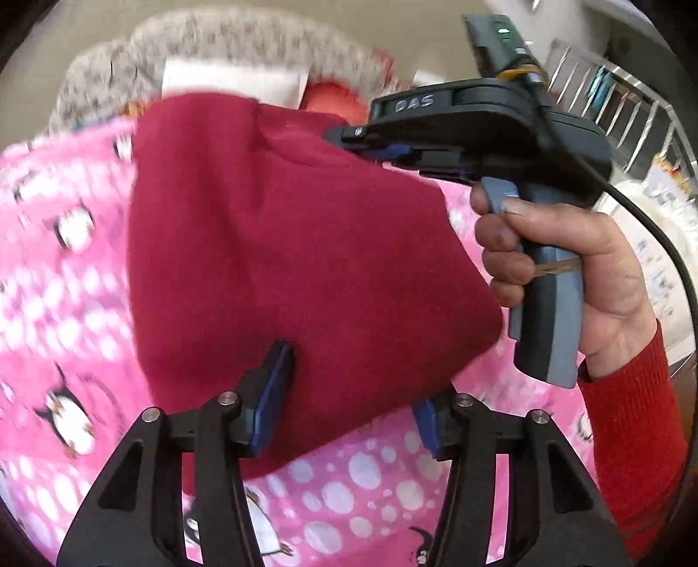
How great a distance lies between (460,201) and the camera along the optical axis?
1.575ft

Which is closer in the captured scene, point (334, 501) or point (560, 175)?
point (560, 175)

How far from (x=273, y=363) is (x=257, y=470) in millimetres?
68

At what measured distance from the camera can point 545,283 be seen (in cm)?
10.5

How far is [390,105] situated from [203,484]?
15.5 cm

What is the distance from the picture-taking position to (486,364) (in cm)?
21.9

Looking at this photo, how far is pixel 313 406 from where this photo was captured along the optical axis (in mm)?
104

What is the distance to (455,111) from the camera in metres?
0.083

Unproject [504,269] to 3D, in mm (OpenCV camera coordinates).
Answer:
(79, -8, 118)

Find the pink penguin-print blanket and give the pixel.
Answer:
(66, 305)

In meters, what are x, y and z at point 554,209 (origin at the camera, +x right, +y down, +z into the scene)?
(0.093, -0.034, 0.090)

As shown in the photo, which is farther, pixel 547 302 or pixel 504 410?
pixel 504 410

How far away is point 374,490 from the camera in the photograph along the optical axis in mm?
127

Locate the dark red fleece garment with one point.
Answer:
(284, 244)

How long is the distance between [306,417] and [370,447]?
69 millimetres

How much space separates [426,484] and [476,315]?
13.0 cm

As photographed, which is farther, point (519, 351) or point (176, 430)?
point (519, 351)

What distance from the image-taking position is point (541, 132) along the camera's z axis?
76 millimetres

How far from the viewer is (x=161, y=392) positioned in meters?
0.106
